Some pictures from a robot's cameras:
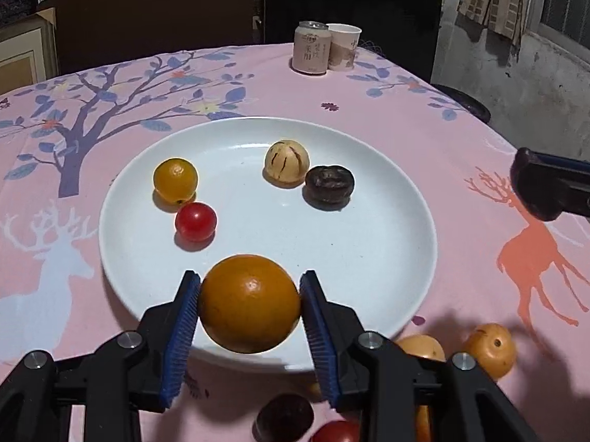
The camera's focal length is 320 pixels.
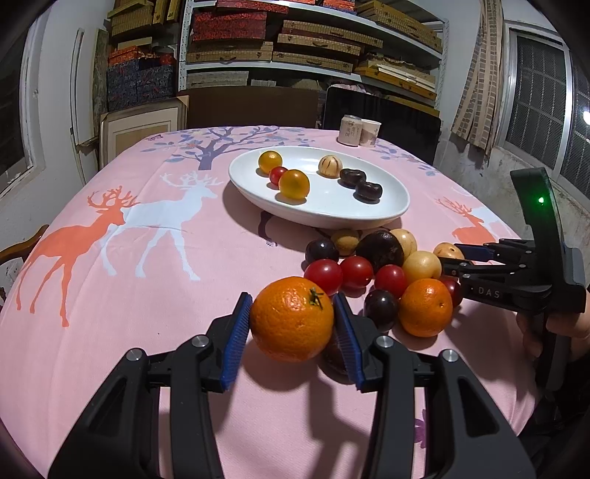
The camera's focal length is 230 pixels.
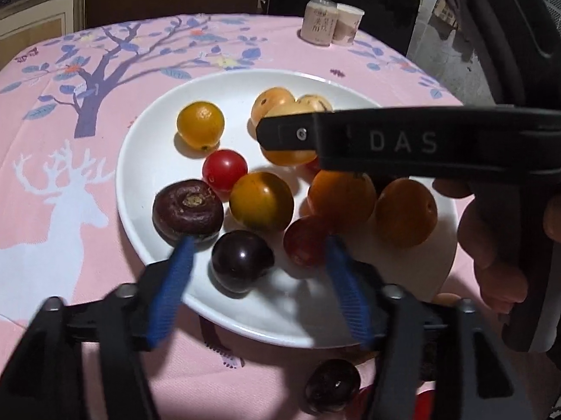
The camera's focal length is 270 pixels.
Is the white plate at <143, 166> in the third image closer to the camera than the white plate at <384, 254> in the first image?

Yep

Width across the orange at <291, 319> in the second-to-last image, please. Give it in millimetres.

42

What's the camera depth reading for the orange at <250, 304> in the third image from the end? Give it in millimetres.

101

